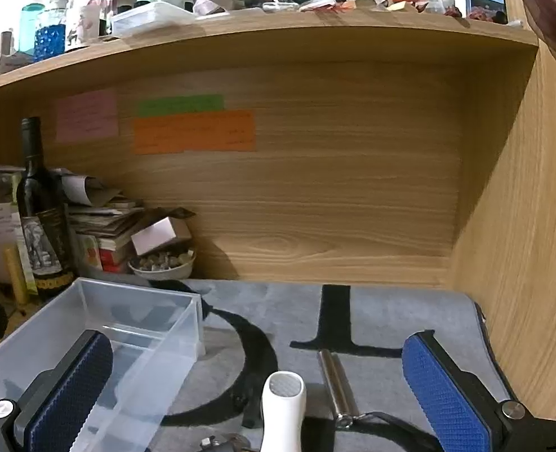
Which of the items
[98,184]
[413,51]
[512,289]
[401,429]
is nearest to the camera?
[401,429]

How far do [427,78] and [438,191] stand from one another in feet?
0.563

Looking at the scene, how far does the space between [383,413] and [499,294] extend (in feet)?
0.648

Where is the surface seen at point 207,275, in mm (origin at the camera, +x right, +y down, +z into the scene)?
(-121, 86, 589)

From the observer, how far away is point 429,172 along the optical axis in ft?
1.610

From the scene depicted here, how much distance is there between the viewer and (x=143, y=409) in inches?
9.10

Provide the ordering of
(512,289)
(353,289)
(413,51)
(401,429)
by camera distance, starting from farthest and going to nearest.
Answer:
(353,289), (413,51), (512,289), (401,429)

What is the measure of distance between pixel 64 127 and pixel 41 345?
433 mm

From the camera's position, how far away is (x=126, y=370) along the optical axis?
0.328m

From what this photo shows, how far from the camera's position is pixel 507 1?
0.863ft

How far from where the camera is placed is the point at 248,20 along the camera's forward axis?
26.6cm

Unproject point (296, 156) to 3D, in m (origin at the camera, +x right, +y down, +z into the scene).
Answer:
(0.028, -0.104, 0.515)

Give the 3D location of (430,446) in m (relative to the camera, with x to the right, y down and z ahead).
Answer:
(0.135, 0.185, 0.234)

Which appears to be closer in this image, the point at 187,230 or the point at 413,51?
the point at 413,51

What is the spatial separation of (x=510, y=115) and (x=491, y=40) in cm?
9.9

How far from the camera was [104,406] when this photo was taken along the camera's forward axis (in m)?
0.275

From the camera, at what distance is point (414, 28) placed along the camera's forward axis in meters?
0.252

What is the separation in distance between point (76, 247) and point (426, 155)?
54.9 centimetres

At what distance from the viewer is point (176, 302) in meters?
0.350

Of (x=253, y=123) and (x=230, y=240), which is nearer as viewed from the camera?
(x=253, y=123)

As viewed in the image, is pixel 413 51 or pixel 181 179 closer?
pixel 413 51

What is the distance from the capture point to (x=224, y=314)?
44.5 cm

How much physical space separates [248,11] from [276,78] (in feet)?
0.716
